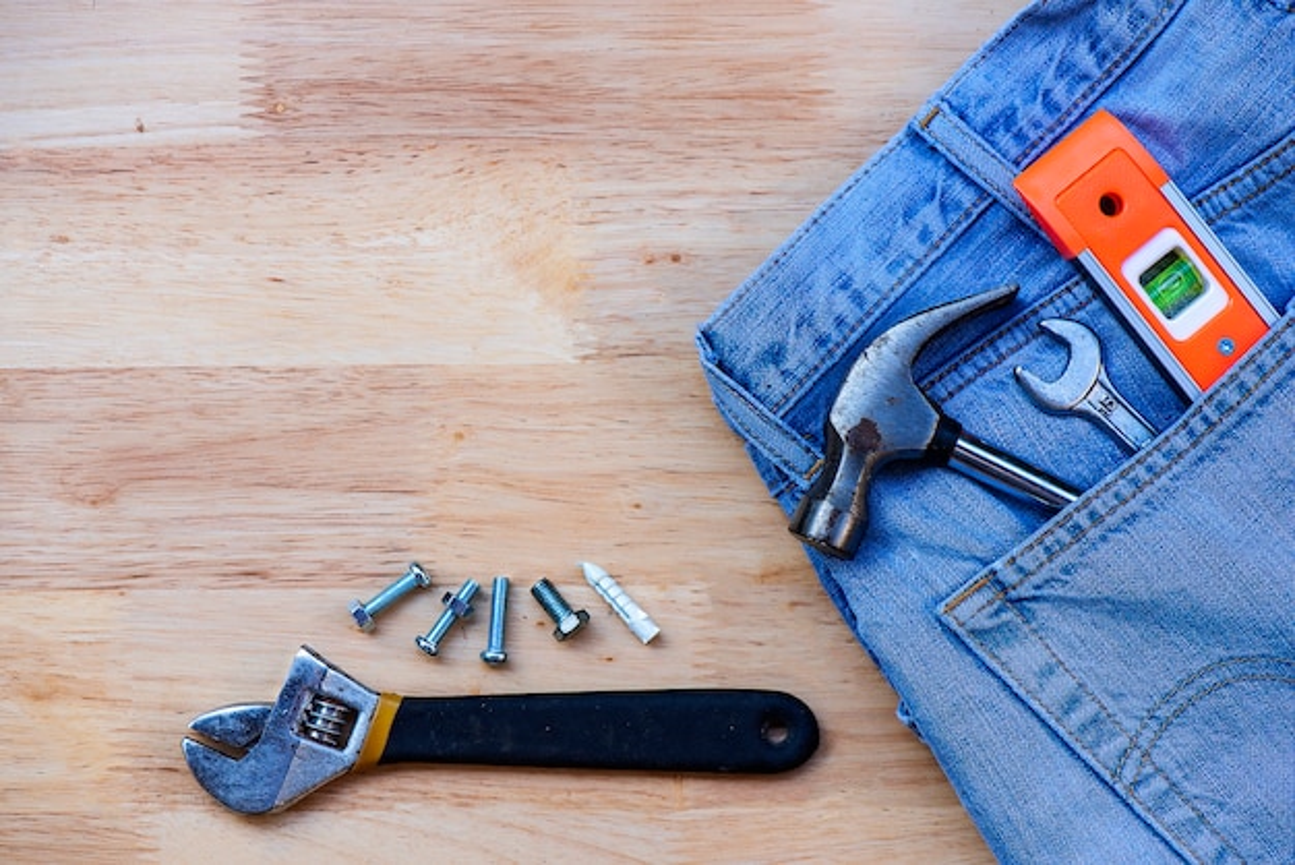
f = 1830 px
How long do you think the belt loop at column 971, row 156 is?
5.1 cm.

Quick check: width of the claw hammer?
10.5 cm.

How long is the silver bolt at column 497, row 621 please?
3.0 cm.

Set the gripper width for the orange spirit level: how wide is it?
3.9 cm.

